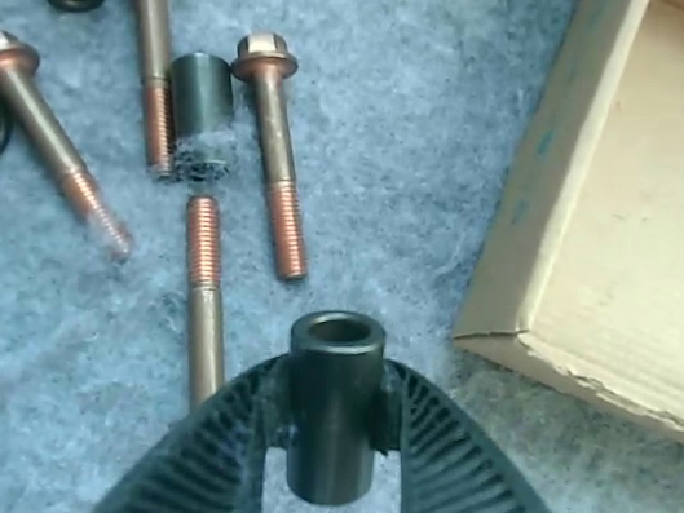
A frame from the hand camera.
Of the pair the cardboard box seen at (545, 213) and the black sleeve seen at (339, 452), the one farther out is the cardboard box.
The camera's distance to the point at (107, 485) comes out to 16.5cm.
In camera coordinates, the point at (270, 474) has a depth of 16.9cm.
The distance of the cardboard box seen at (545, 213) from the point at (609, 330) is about 6.9cm.
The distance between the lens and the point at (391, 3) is 20.3cm.
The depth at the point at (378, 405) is 11.9cm.
